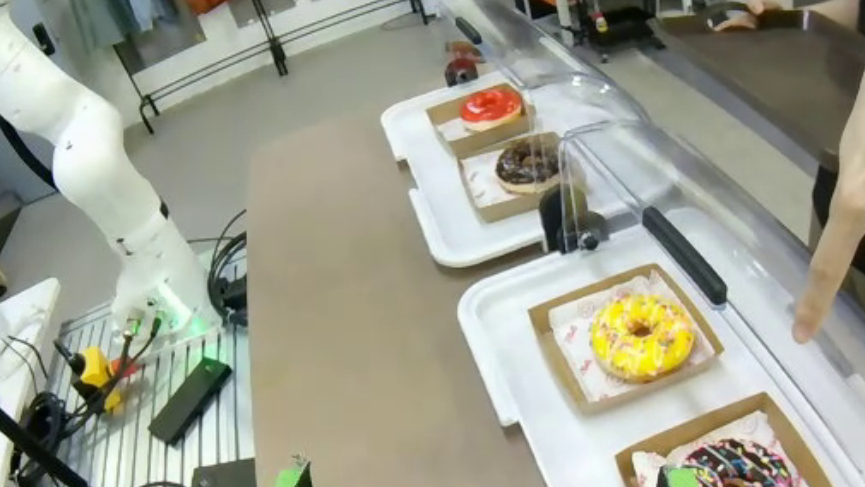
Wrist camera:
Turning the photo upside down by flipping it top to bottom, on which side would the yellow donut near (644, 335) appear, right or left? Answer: right
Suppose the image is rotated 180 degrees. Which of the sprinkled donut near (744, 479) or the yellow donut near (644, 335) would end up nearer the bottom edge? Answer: the yellow donut
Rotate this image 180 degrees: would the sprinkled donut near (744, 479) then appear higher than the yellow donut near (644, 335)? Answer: yes
